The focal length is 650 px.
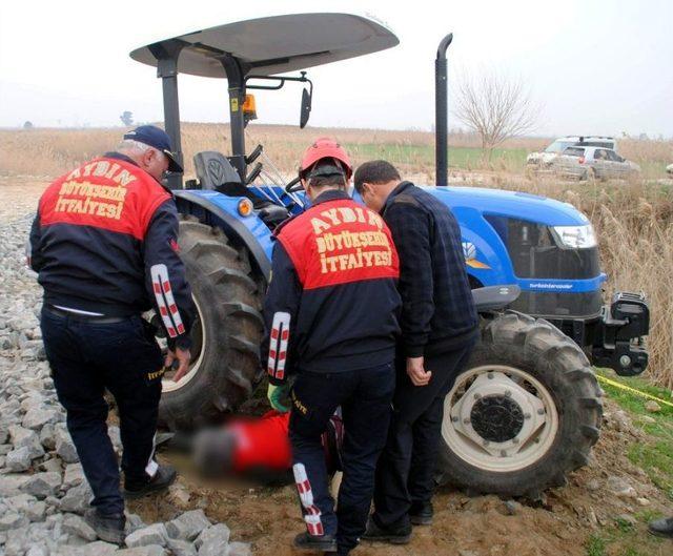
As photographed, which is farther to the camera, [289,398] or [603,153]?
[603,153]

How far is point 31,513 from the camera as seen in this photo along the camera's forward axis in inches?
110

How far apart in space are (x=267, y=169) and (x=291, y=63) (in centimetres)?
87

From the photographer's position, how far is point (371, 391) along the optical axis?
264 cm

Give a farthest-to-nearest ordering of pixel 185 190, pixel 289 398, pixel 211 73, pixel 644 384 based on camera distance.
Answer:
pixel 644 384, pixel 211 73, pixel 185 190, pixel 289 398

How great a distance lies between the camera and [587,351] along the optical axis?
393 centimetres

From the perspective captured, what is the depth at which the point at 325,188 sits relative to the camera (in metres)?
2.73

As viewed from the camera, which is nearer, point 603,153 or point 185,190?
point 185,190

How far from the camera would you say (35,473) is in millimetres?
3229

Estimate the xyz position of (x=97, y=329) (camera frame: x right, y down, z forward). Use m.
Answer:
(-0.99, 0.21, 2.68)

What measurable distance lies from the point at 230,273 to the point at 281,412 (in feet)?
2.85

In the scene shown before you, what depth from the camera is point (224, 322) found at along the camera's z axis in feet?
11.6

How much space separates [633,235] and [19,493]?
8.73 m

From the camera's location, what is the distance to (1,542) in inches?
102

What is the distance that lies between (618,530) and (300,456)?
1.79 m

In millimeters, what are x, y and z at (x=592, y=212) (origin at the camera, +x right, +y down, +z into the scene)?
(3803, -968, 9609)

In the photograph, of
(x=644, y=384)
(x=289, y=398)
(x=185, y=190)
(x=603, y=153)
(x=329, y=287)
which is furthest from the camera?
(x=603, y=153)

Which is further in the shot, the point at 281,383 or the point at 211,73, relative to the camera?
the point at 211,73

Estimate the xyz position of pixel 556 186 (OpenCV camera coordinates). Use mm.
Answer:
(3737, -1552, 10977)

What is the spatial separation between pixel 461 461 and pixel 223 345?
4.61 feet

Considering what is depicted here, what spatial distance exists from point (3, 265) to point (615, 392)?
7259 mm

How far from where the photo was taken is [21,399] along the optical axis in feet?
13.1

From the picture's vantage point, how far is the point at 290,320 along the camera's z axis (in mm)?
2557
